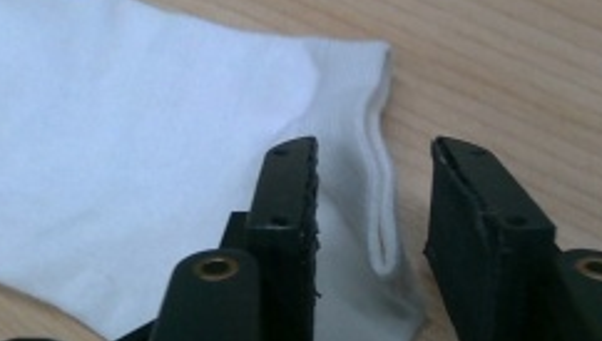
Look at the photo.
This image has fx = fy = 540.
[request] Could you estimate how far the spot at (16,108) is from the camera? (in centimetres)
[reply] 14.0 cm
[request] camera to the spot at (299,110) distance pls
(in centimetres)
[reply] 11.7 cm
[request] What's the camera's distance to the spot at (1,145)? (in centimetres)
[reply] 13.6 cm
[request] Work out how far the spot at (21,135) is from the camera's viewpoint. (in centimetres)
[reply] 13.7 cm
